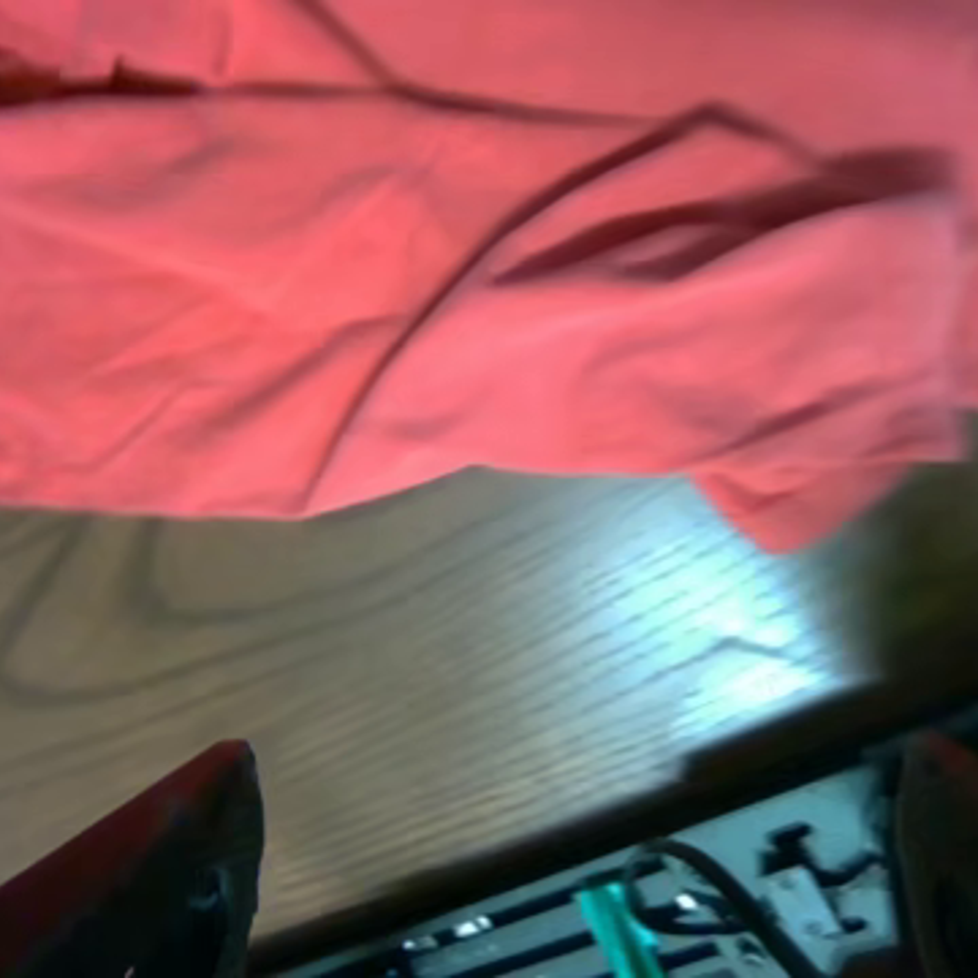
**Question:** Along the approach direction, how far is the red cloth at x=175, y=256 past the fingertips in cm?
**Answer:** about 24.6 cm

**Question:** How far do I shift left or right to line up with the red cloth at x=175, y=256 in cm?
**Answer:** 14.4 cm left

